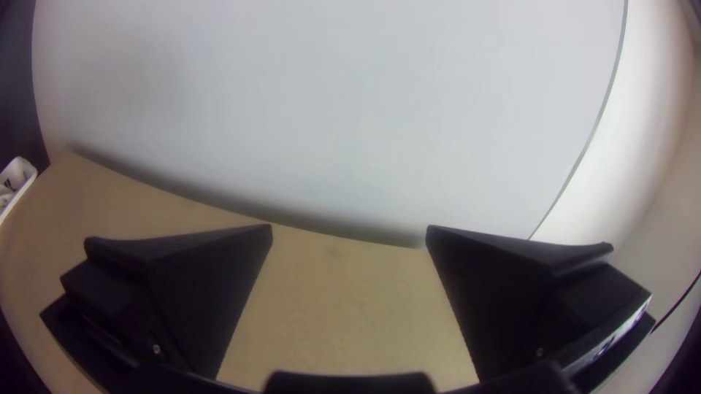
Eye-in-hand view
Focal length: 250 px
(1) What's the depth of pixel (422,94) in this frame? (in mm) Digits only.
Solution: 425
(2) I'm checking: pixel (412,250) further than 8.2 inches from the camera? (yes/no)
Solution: yes
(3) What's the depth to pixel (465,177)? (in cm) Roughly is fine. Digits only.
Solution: 51
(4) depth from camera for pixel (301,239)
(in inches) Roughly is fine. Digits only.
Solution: 17
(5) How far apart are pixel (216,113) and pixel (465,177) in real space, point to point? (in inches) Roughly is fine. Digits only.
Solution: 21
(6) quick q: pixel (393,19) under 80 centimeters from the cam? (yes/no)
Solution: yes
